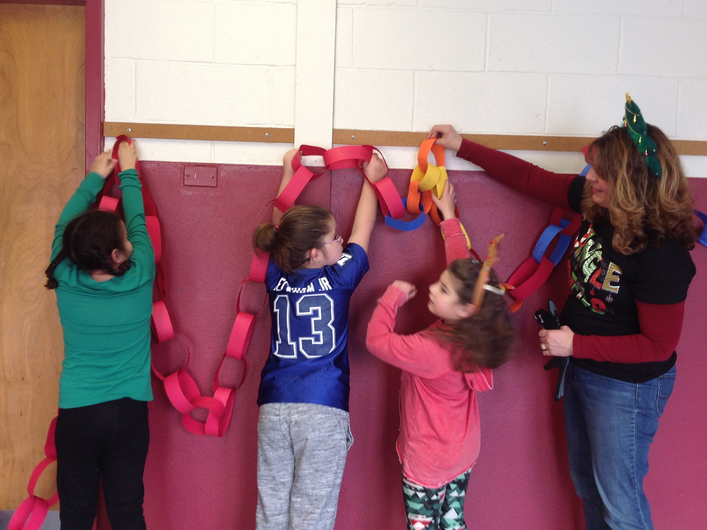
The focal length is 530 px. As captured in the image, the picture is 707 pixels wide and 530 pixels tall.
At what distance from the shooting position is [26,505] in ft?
6.17

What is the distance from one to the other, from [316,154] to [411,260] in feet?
1.68

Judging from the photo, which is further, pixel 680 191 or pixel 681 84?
pixel 681 84

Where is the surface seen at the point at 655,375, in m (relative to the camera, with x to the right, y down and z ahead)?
(0.94, 0.34, 1.66)

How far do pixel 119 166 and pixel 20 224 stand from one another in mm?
510

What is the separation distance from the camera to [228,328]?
76.6 inches

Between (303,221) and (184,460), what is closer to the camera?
(303,221)

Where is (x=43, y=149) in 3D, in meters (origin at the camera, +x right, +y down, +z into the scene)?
(-1.17, -0.44, 1.97)

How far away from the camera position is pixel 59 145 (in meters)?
1.97

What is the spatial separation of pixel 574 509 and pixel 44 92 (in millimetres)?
2553

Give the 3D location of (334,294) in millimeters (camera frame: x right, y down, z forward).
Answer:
(-63, 94, 1704)

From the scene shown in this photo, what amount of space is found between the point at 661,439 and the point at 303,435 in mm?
1386

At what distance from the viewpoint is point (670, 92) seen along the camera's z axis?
6.36 ft

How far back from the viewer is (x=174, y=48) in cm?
185

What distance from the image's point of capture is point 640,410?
1662 mm

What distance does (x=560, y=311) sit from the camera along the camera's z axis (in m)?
1.98

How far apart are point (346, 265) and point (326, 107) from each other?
58cm

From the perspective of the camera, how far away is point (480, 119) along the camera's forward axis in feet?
6.28

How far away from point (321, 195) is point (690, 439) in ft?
5.51

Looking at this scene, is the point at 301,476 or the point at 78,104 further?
the point at 78,104

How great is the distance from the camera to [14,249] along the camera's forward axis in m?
2.00
